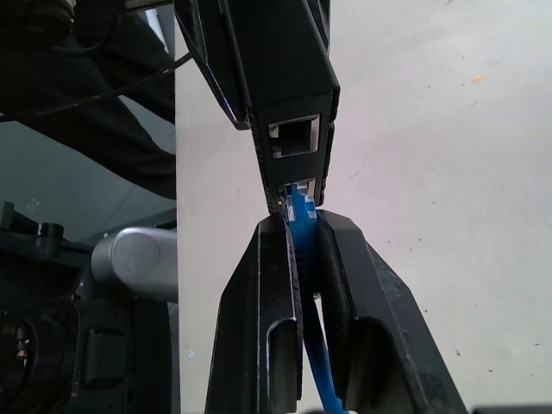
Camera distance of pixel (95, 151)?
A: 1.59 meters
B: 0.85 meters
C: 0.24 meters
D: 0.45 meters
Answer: B
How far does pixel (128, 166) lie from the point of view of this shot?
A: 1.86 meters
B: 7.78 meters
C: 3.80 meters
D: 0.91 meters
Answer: D
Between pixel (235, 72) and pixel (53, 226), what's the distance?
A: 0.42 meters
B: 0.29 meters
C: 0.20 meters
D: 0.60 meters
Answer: D
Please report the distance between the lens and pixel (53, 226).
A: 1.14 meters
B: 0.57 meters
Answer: B
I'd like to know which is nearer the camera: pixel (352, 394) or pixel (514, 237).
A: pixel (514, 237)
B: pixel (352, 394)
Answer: B
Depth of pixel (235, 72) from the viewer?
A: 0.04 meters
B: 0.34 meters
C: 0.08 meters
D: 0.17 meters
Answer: C
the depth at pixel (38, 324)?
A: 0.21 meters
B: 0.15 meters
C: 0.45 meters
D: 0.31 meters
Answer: D
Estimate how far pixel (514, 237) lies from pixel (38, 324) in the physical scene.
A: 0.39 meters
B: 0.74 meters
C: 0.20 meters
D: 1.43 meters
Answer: A
